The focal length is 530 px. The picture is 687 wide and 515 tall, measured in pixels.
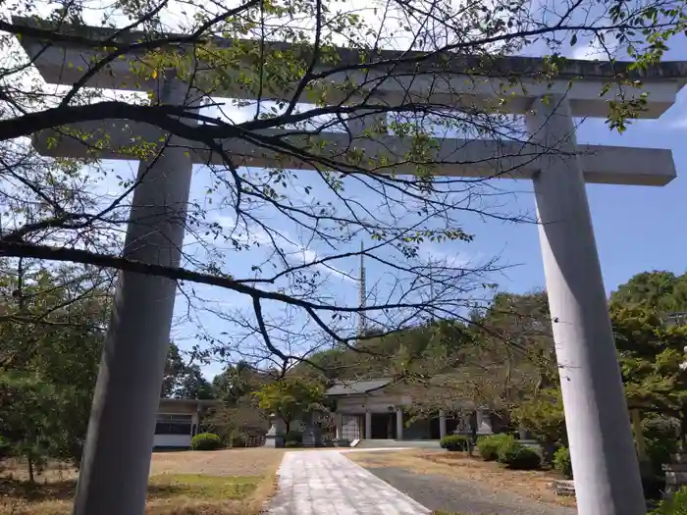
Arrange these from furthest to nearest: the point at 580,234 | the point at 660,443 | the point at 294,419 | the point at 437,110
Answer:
the point at 294,419 > the point at 660,443 > the point at 580,234 > the point at 437,110

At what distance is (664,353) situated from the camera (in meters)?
8.92

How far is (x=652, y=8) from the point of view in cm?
253

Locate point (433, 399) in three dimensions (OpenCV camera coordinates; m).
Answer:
(2.76, 4.37, 16.36)

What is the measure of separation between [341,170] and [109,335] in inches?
81.0

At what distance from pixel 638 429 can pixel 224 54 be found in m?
9.68

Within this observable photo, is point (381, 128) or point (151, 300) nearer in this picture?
point (381, 128)

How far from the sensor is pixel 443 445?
20703mm

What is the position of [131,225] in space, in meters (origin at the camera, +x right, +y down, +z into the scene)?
(-1.49, -0.23, 3.75)

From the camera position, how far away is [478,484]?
10812 millimetres

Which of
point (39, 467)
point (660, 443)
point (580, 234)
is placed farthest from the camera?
point (660, 443)

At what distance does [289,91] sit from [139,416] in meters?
2.35

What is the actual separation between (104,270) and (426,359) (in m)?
2.45

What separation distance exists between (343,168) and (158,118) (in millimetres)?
966

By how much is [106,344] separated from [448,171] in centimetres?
285

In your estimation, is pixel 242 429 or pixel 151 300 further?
pixel 242 429

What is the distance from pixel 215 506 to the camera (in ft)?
24.1

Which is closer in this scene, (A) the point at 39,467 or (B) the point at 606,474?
(B) the point at 606,474

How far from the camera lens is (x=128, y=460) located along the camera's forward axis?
136 inches

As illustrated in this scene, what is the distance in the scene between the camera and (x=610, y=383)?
4121 millimetres

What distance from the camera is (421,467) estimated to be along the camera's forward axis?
14094 mm

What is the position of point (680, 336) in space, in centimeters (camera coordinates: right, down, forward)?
(614, 145, 970)

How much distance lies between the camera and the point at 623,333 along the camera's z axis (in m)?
9.97
